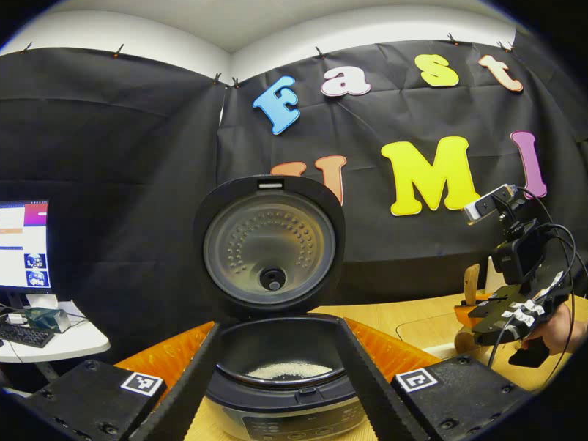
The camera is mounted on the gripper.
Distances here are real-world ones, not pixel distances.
- direct distance the spot at (312, 316)–the spot at (149, 110): 1.004 m.
- the spot at (312, 316) vs the spot at (195, 284) nearer camera: The spot at (312, 316).
- distance from camera to the spot at (149, 110): 0.723 m.
- the spot at (469, 142) / the spot at (419, 247) distance: 0.441 m.
- proximity winner the spot at (422, 373) vs the spot at (262, 342): The spot at (422, 373).
- lens-to-spot at (469, 142) distance: 0.572 m.
- the spot at (419, 247) camera depth: 0.663 m.
- distance from the spot at (195, 284) to the spot at (262, 342): 0.684 m.
